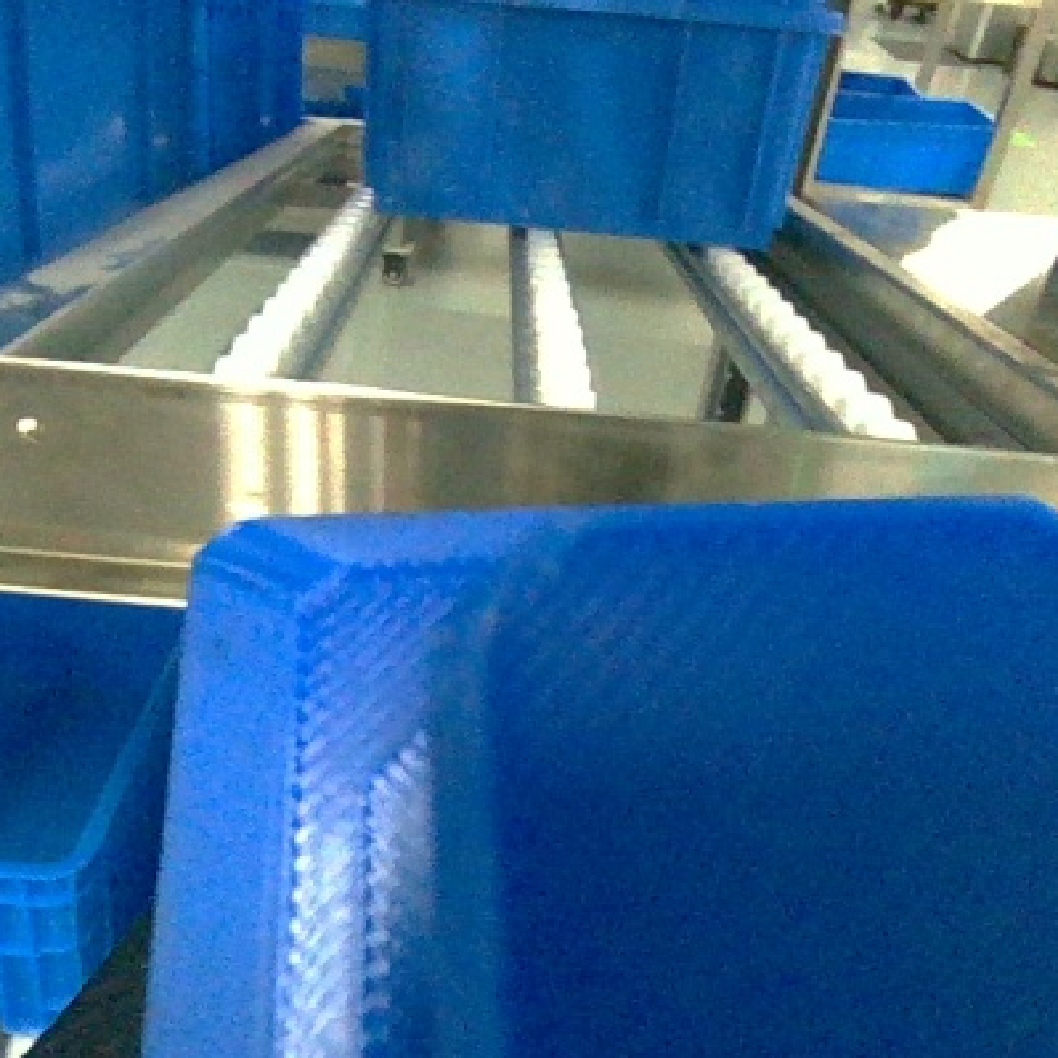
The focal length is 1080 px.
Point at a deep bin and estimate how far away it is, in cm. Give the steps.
Pixel: (523, 107)
Opposite edges: (368, 96), (805, 129)
Apparent size = √((805 − 368)² + (129 − 96)²) = 438 px
Physical size ≈ 32.4 cm
Depth = focal length × physical size / apparent size = 1080 × 32.4 / 438 = 79.9 cm
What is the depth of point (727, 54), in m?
0.762
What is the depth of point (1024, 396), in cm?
49.5
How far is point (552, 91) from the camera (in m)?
0.785
